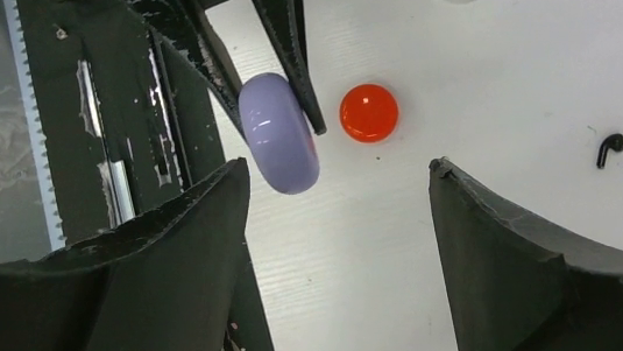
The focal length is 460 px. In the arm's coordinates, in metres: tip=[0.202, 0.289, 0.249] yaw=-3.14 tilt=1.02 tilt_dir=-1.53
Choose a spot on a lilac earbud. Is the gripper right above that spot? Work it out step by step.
Lilac earbud: pixel (273, 121)
Going straight down, the gripper lands at: (357, 174)
Offset right in the picture ≈ -0.025 m
Offset up in the picture ≈ 0.018 m
Picture right, in the arm's axes = (cos(yaw), sin(yaw)) = (cos(-3.14), sin(-3.14)) = (-1.000, -0.002)
Picture up, in the arm's axes = (-sin(yaw), cos(yaw)) = (0.002, -1.000)
Move = offset right × picture right + offset up × picture up = -0.025 × (-1.000, -0.002) + 0.018 × (0.002, -1.000) = (0.025, -0.018) m
Target = tip + move = (0.202, 0.289) + (0.025, -0.018) = (0.227, 0.271) m
Length of the move = √(0.025² + (-0.018)²) = 0.031 m
Lined up (within 0.02 m)? 0.031 ≥ 0.02, so no
